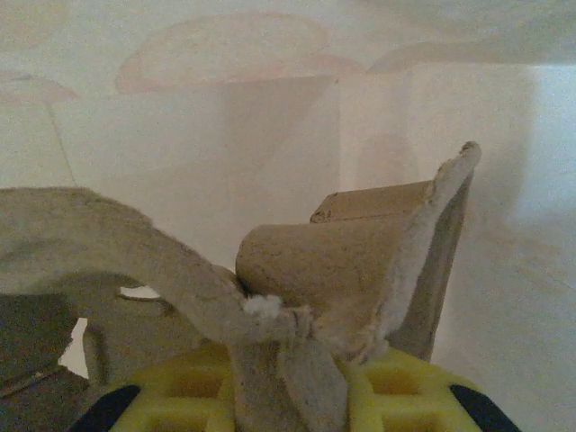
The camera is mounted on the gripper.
The depth of the surface at (x=149, y=375) is 6.6cm.
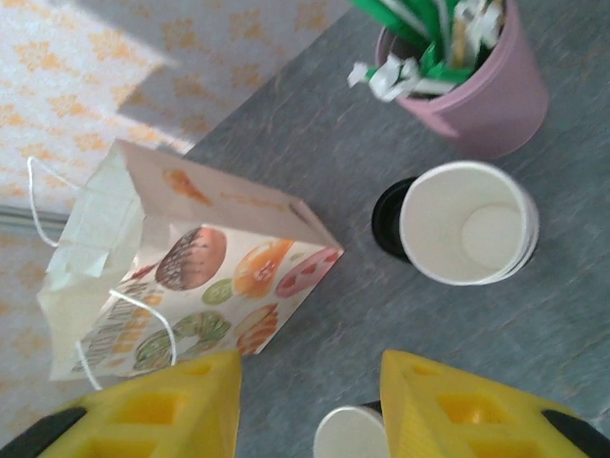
The depth of the surface at (x=82, y=252) is 41.7cm.
